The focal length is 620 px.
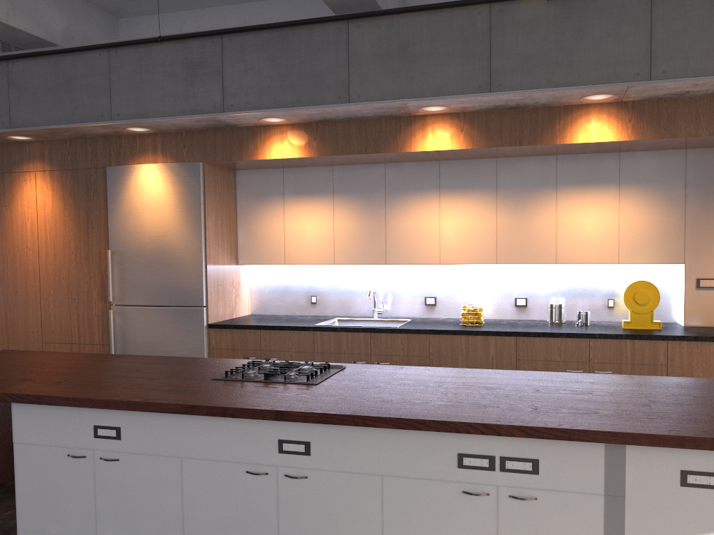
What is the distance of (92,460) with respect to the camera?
126 inches

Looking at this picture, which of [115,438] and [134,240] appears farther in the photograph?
[134,240]

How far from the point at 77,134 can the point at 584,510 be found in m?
5.05

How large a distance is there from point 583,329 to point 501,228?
108 cm

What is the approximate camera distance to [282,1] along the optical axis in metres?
5.62

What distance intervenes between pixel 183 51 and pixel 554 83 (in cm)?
279

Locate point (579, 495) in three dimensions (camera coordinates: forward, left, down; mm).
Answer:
(2576, -820, 896)

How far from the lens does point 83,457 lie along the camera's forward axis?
3.21m

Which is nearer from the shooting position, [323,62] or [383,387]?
[383,387]

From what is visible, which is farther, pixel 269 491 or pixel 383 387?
pixel 383 387

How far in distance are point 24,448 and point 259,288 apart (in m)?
2.97

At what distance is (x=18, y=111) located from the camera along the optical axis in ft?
17.0

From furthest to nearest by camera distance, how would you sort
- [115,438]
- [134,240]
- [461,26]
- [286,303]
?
[286,303], [134,240], [461,26], [115,438]

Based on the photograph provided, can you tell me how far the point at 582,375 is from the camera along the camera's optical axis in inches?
137

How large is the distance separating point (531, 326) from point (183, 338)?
2.96 metres

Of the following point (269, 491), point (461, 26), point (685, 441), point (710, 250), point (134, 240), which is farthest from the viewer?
point (134, 240)

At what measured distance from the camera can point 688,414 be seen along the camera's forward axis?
2.65 metres

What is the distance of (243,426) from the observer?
297 cm

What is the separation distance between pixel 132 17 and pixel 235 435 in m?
4.84

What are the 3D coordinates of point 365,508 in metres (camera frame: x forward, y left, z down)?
(2.83, 0.08, 1.04)

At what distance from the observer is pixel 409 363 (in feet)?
16.1

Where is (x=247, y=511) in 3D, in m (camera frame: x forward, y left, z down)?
(2.99, 0.65, 1.12)

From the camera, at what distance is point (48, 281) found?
228 inches
